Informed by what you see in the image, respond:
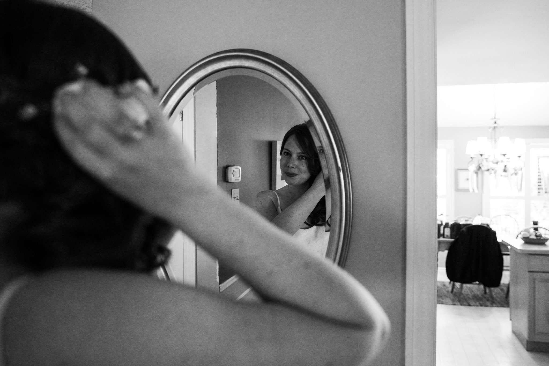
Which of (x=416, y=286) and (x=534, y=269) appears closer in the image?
(x=416, y=286)

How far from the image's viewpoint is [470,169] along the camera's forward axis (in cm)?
586

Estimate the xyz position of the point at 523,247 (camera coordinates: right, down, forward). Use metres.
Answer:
(2.07, 0.53, 3.37)

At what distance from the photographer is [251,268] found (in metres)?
0.35

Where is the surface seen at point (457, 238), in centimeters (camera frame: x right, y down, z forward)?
(202, 62, 448)

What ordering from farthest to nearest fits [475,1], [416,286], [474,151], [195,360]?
1. [474,151]
2. [475,1]
3. [416,286]
4. [195,360]

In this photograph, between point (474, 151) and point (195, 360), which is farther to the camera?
point (474, 151)

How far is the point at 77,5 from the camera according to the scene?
1438 millimetres

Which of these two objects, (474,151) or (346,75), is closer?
(346,75)

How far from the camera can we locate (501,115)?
6422 mm

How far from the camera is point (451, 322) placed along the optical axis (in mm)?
4051

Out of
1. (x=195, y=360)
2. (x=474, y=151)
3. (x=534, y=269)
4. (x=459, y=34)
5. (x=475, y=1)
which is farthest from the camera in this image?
(x=474, y=151)

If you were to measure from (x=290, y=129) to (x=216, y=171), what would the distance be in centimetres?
28

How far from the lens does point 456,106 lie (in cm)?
604

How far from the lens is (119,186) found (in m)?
0.30

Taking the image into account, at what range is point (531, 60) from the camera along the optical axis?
3.35 metres

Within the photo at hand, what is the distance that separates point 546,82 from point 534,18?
285 cm

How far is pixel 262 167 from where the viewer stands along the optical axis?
1.27 metres

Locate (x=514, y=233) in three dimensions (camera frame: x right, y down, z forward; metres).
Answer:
(3.86, 0.82, 6.54)

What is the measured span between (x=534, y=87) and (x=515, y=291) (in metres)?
2.97

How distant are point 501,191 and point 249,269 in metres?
7.44

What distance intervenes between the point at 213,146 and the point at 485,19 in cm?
212

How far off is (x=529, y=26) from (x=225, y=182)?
7.96ft
